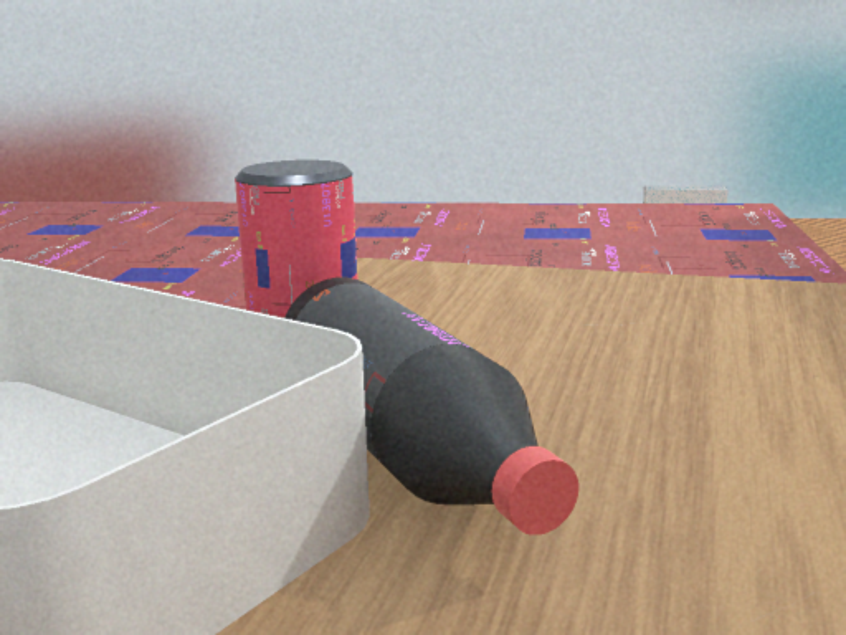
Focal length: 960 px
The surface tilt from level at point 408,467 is 80 deg.
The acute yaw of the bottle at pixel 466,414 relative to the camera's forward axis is 25 deg.
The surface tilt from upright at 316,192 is 1 deg.
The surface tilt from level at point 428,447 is 77 deg.
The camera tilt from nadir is 72 deg.
